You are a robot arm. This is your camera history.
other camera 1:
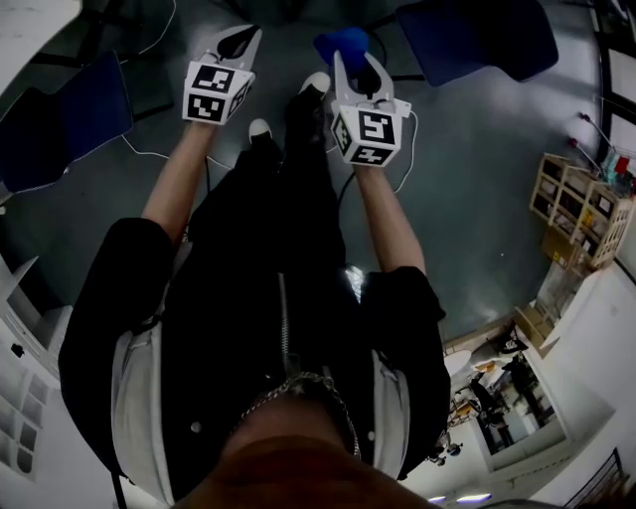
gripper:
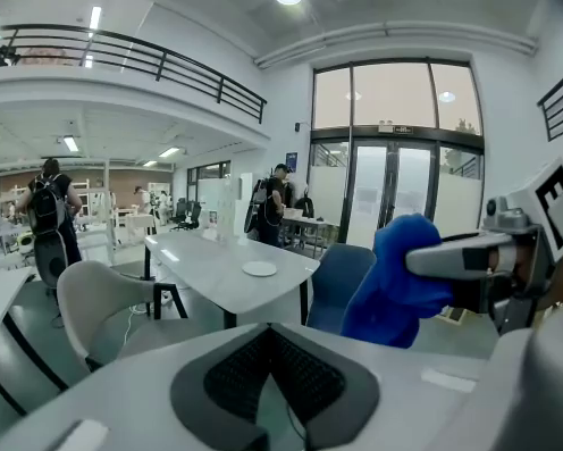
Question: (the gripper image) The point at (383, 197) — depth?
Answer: 3.04 metres.

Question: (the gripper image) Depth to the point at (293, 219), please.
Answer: 3.23 metres.

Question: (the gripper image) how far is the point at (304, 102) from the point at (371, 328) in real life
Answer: 4.39 metres.

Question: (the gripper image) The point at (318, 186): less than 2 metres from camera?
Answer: No.

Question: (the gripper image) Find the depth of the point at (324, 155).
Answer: 3.61 metres.

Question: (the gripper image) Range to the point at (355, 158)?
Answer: 3.25 metres.

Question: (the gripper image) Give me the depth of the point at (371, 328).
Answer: 0.16 metres.

